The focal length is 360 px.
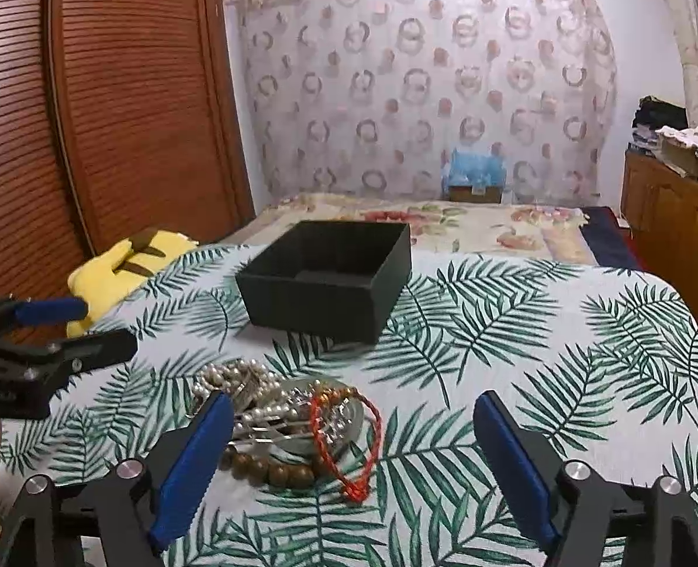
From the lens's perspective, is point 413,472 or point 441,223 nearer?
point 413,472

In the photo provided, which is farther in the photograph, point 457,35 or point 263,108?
point 263,108

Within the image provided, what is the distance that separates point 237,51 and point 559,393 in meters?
2.566

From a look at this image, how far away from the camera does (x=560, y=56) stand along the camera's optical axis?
1476mm

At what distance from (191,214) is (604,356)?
51.45 inches

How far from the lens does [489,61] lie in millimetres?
1664

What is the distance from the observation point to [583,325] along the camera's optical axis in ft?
0.888

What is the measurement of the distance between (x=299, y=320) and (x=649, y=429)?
29.4 centimetres

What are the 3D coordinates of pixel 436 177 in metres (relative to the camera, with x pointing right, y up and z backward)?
(0.536, 0.655, -2.102)

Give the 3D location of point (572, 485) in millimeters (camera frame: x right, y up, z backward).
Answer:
(50, -45, -60)

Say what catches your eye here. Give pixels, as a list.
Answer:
- slatted wardrobe (64, 113)
- red cord bracelet (350, 446)

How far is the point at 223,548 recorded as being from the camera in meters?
0.153

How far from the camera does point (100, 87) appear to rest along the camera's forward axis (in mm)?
744

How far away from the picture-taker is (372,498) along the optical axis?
0.579 feet

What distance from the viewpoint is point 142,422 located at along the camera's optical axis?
0.240m

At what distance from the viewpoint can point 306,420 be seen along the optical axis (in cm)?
20.9

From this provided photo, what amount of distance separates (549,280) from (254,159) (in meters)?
2.332

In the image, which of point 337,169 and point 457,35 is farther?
point 337,169
